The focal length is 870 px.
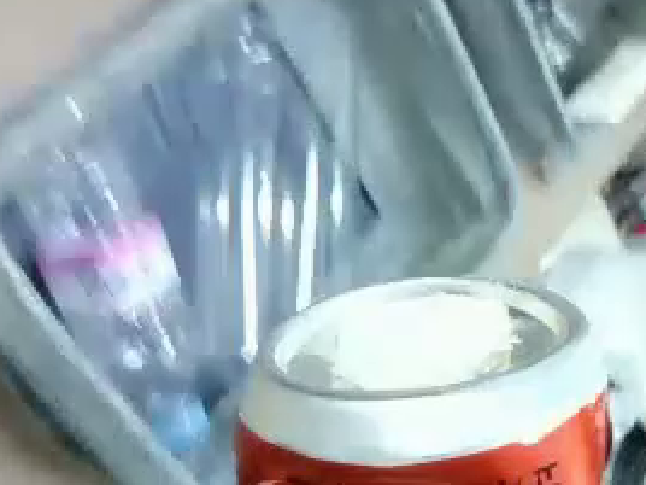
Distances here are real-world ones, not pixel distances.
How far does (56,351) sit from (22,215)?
4.64 inches

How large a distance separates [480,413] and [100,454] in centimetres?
31.0

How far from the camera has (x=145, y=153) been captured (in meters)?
0.46

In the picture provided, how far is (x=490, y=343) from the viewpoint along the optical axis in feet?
0.39

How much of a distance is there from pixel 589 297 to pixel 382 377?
0.77 m

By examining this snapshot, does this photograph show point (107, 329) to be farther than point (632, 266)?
No

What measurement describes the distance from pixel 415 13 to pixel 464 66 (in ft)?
0.13

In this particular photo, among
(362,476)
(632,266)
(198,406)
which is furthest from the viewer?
(632,266)

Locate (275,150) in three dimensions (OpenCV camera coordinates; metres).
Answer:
(-0.028, -0.054, 0.514)

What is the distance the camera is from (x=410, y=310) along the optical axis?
129 millimetres

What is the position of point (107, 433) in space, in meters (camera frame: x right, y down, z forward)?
(-0.090, 0.077, 0.350)

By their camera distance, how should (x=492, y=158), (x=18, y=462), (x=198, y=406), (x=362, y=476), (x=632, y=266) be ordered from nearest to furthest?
(x=362, y=476) → (x=18, y=462) → (x=198, y=406) → (x=492, y=158) → (x=632, y=266)

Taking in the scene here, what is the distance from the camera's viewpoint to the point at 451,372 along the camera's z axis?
0.385 ft

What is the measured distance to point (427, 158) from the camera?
21.15 inches

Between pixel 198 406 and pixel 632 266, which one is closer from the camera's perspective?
pixel 198 406

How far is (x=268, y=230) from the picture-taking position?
1.652ft

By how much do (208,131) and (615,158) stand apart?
421 millimetres

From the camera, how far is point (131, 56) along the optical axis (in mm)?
412

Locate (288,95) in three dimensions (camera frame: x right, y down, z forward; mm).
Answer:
(-21, -89, 522)

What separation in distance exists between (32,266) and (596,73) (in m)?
0.46

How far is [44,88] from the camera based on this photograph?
16.93 inches

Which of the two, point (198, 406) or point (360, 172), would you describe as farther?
point (360, 172)

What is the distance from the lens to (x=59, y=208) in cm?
42.4
